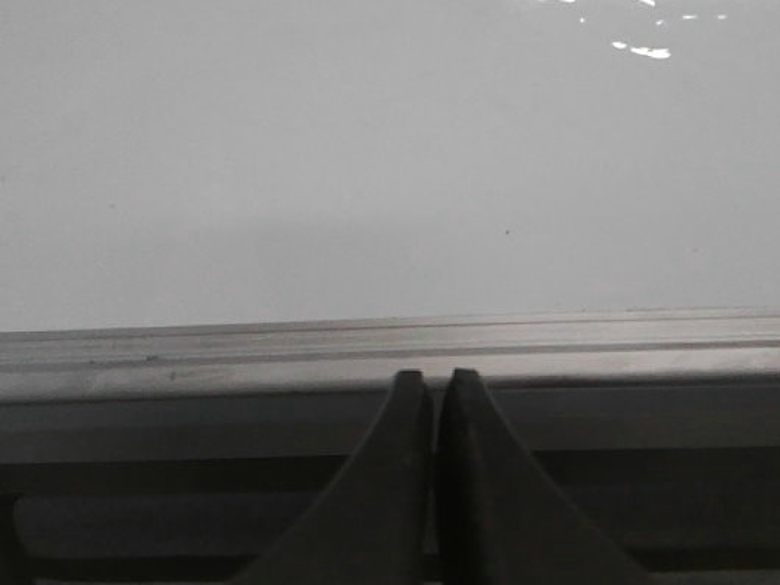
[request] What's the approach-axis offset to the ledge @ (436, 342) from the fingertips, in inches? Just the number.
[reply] 3.2
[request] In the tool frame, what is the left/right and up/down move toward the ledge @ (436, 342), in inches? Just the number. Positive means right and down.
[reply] 0.1, 1.3
